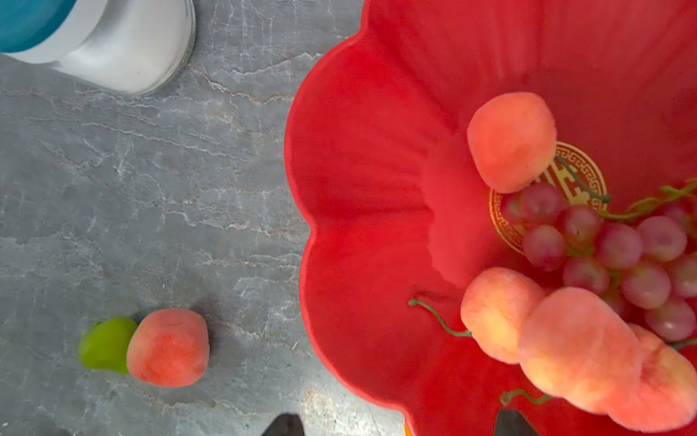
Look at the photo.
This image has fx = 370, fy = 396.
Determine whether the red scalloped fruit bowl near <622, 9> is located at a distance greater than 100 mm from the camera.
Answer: yes
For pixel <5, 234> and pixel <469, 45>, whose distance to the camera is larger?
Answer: pixel <5, 234>
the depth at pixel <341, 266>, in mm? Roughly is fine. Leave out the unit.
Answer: 183
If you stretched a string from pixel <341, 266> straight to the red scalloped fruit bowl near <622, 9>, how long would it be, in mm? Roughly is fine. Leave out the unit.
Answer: 177
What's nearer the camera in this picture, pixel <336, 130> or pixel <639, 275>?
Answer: pixel <639, 275>
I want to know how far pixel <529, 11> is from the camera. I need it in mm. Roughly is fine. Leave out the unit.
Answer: 172
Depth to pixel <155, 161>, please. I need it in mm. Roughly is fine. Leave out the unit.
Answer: 264
